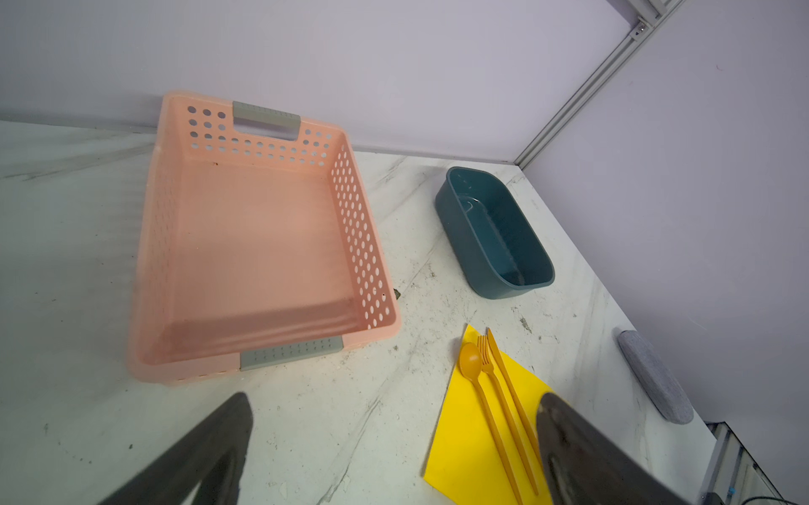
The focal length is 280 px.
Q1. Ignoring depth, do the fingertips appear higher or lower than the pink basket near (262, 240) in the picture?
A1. Lower.

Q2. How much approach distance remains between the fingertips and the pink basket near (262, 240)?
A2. Roughly 26.4 centimeters.

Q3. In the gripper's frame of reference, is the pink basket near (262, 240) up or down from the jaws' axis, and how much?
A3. 6.4 centimeters down.

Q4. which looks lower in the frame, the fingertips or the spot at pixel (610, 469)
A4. The spot at pixel (610, 469).

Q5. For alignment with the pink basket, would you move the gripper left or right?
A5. Left.

